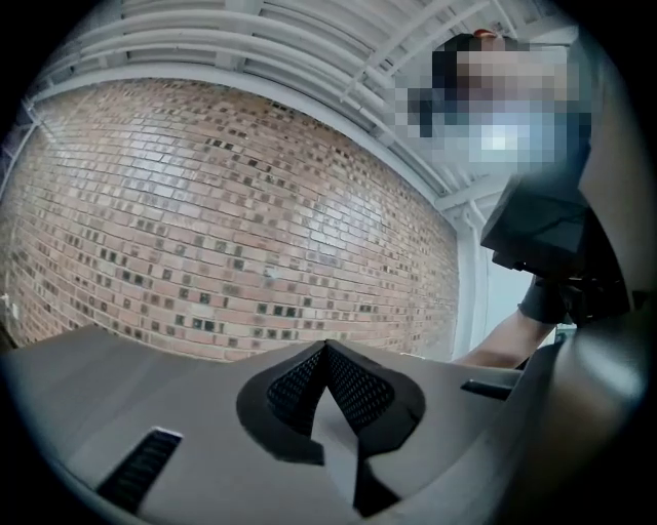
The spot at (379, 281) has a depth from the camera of 3.5 feet.
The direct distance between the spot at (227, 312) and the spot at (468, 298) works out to 9.1 feet.
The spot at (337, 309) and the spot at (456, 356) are 7.7 feet apart.
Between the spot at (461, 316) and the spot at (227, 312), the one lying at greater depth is the spot at (461, 316).
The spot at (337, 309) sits 2.9 feet from the camera.
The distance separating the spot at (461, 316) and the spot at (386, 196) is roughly 6.9 feet.
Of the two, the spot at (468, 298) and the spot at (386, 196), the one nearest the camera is the spot at (386, 196).
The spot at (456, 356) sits 5.5 feet from the camera.
